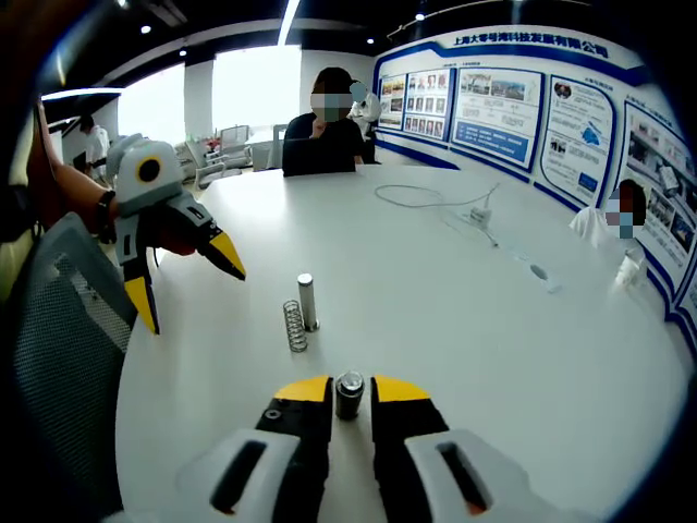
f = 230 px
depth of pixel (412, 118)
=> Approximately 290.1 cm
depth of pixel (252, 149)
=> Approximately 191.0 cm
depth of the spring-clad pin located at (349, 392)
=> Approximately 10.6 cm
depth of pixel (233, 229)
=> Approximately 35.4 cm
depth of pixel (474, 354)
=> Approximately 18.4 cm
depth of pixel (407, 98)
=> Approximately 280.9 cm
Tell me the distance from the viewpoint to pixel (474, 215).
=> Approximately 40.5 cm
